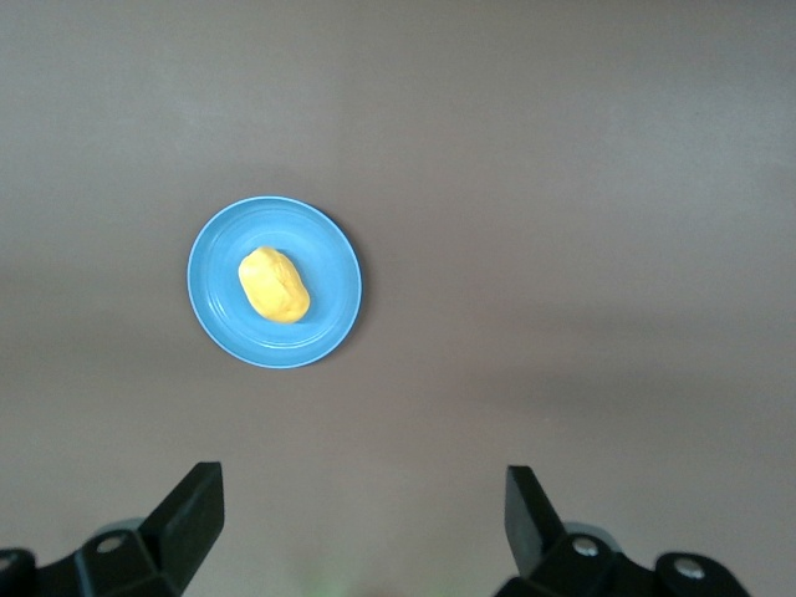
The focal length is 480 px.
real length of the yellow-orange potato	88 mm.
the yellow-orange potato - width	60 mm.
Euclidean the yellow-orange potato seen at (274, 284)–the blue plate seen at (331, 266)	71 mm.
